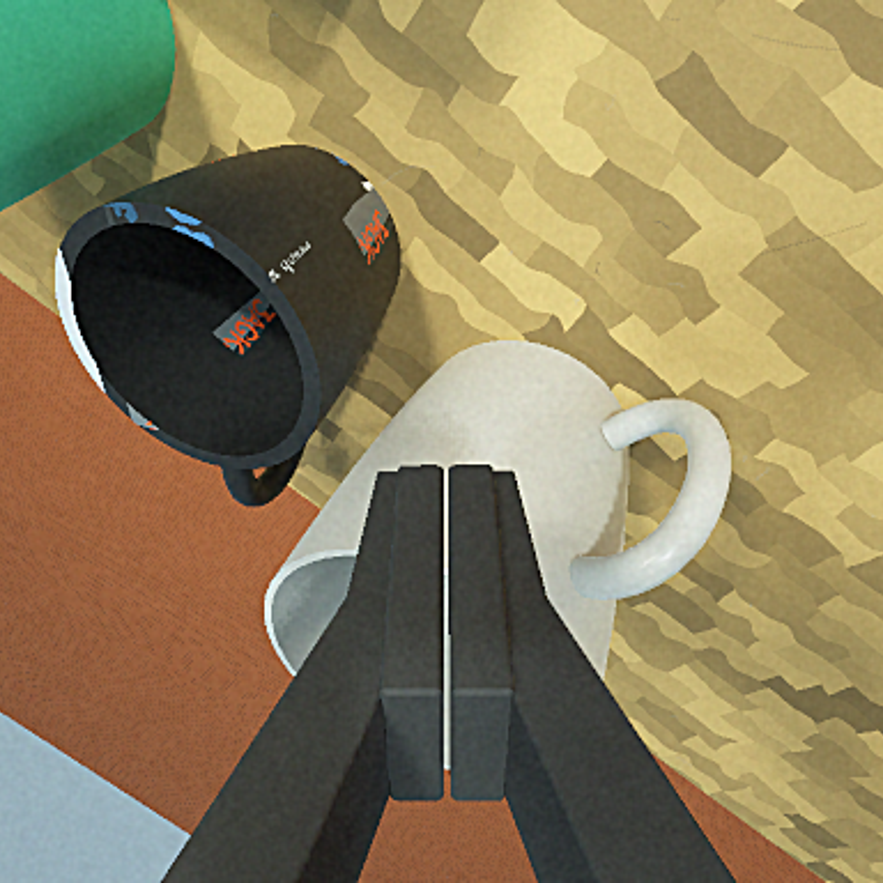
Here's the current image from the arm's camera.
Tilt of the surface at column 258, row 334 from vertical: 8 degrees
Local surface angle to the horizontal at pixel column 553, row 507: 88 degrees
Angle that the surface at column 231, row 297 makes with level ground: 81 degrees
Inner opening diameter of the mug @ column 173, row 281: 7.0 cm
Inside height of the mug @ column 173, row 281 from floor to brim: 7.2 cm
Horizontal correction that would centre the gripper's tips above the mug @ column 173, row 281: 9.3 cm
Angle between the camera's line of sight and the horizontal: 47 degrees
